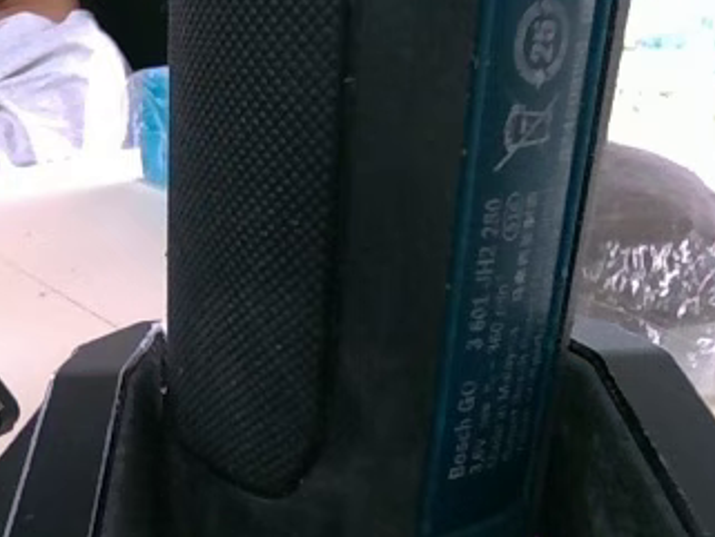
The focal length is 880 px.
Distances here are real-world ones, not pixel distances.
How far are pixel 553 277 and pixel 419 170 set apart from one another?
0.049 feet

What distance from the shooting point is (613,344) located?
0.264 ft

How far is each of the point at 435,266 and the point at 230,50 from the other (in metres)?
0.02

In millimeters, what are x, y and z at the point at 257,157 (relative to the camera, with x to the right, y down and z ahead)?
(-7, -8, 64)

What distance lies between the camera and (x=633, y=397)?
7.3cm

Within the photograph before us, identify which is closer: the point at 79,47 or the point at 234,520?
the point at 234,520

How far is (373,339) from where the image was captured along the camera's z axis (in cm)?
6.5

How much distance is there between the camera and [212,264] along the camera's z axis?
68 millimetres

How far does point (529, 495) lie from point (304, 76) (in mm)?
40

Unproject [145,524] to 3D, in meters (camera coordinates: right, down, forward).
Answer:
(-0.018, 0.022, 0.073)

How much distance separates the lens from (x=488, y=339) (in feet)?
0.22

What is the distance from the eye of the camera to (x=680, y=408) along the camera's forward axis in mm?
73

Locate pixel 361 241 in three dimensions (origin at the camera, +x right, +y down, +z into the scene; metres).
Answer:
(0.000, -0.002, 0.063)

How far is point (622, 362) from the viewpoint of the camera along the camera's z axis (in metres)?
0.08

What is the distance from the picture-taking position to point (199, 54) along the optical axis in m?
0.07

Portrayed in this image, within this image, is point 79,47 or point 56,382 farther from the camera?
point 79,47

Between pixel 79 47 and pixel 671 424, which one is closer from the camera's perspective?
pixel 671 424

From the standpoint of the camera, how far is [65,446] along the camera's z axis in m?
0.07

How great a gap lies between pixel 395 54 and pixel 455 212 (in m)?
0.01

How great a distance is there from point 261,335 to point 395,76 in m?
0.02
